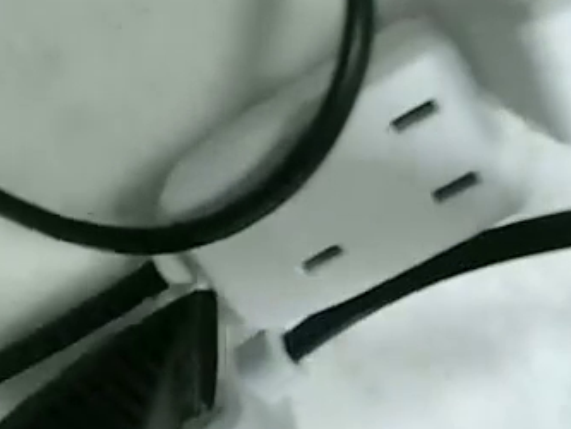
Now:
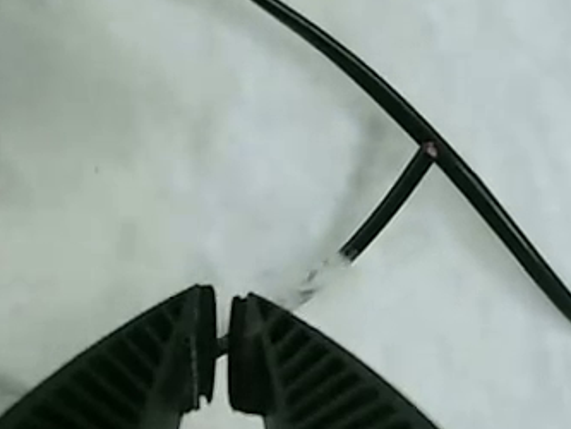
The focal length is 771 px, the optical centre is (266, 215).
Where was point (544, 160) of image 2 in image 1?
out of view
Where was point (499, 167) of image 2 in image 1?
out of view
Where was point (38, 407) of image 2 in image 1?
on the gripper
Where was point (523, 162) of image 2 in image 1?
out of view
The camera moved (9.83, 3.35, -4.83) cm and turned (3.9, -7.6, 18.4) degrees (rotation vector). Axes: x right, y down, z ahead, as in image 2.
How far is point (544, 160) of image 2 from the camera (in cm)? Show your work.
Match in image 1: out of view, so can't triangulate
Estimated depth ≈ 18.3 cm
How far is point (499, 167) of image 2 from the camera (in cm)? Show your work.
Match in image 1: out of view, so can't triangulate
Estimated depth ≈ 18.4 cm
